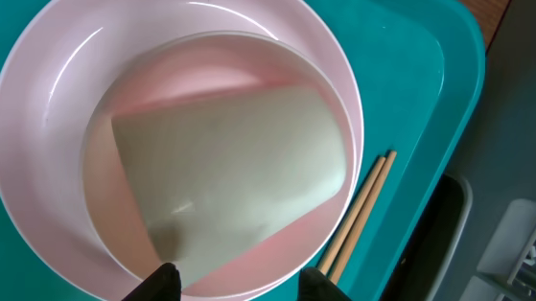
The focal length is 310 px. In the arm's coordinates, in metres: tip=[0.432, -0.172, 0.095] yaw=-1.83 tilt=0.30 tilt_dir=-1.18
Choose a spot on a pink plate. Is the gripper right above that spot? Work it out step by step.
Pink plate: pixel (89, 33)
Where the gripper would land: (222, 239)
Gap right in the picture ≈ -0.050 m
Gap up in the picture ≈ 0.079 m
Picture right, in the arm's axes = (cos(yaw), sin(yaw)) = (cos(-1.83), sin(-1.83)) = (-0.256, -0.967)
Picture up, in the arm's axes = (-sin(yaw), cos(yaw)) = (0.967, -0.256)
Move = gap right × picture right + gap up × picture up = -0.050 × (-0.256, -0.967) + 0.079 × (0.967, -0.256) = (0.089, 0.028) m
New position = tip + move = (0.432, -0.172) + (0.089, 0.028) = (0.521, -0.144) m
Distance to move = √(0.089² + 0.028²) = 0.093 m
Lined up (within 0.02 m)? 0.093 ≥ 0.02, so no
